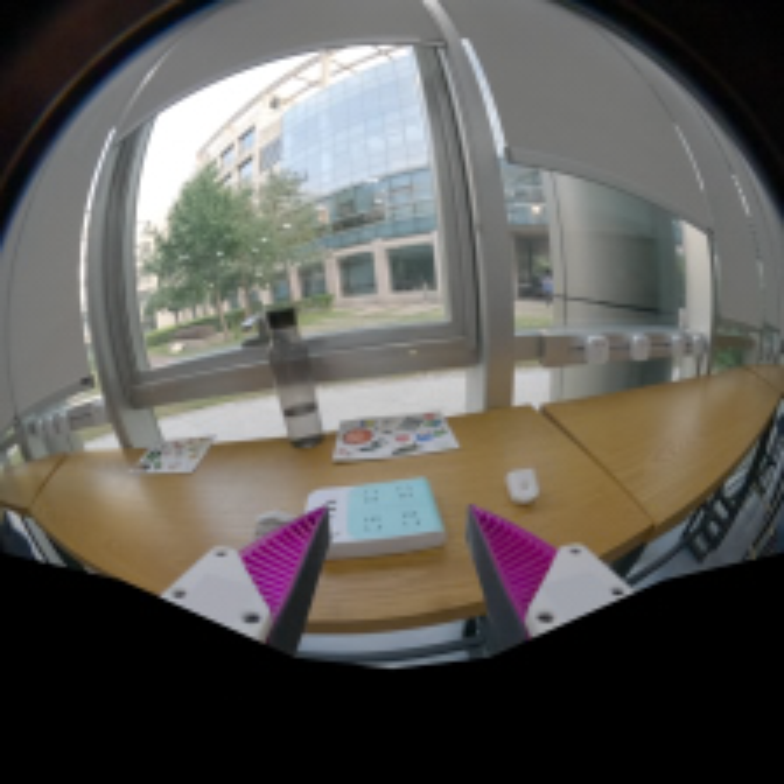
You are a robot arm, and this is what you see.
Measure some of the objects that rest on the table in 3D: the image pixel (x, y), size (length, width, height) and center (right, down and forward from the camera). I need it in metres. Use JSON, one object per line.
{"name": "white and blue power strip", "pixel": [400, 516], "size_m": [0.156, 0.092, 0.032], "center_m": [-0.026, 0.154, 0.337]}

